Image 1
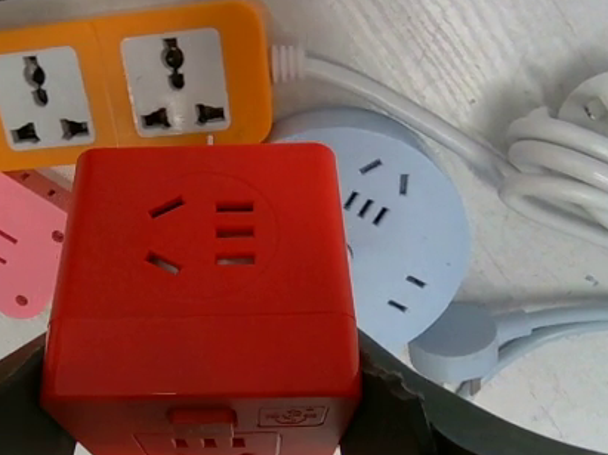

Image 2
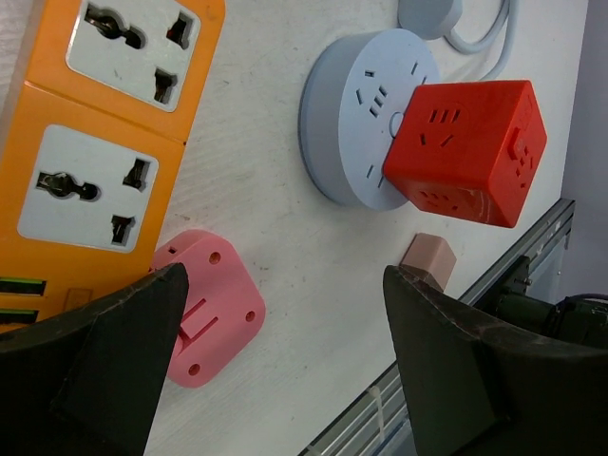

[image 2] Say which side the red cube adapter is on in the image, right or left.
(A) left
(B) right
B
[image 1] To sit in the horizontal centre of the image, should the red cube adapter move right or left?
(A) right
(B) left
A
